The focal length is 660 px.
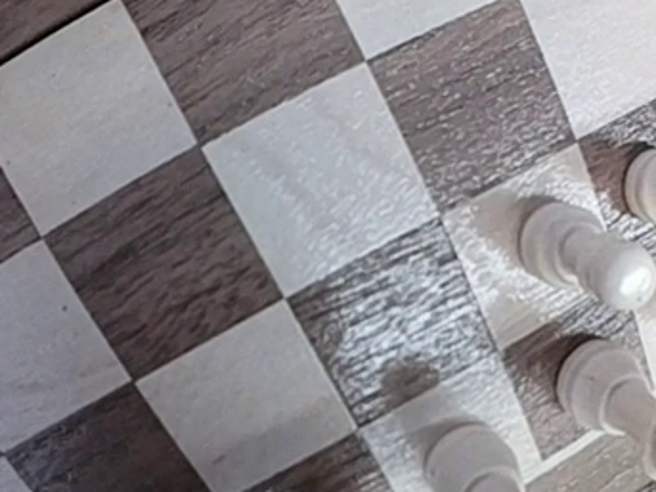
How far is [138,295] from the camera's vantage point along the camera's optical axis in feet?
0.353

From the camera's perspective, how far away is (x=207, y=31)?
10.1cm

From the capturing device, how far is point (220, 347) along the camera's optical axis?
112 millimetres

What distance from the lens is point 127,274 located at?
0.350 ft

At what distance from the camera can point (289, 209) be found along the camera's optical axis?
0.109 metres

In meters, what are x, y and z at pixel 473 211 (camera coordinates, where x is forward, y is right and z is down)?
(0.115, 0.026, -0.006)

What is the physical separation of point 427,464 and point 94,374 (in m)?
0.066

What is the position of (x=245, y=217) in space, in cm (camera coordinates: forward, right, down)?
(10.8, -1.4, -0.5)

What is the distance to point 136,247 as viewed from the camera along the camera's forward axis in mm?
106

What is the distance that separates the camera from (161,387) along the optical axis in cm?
11.2

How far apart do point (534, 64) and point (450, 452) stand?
0.242 feet

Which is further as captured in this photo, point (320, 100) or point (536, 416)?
point (536, 416)

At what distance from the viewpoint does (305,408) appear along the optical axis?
11.7 centimetres

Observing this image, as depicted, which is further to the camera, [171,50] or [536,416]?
[536,416]

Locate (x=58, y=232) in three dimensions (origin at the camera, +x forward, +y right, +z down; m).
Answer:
(0.103, -0.045, -0.003)

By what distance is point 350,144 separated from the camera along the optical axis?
0.109 meters

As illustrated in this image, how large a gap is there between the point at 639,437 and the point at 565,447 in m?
0.028

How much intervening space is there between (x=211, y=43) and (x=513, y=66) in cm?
5.2

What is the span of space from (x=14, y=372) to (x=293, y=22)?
0.252 feet
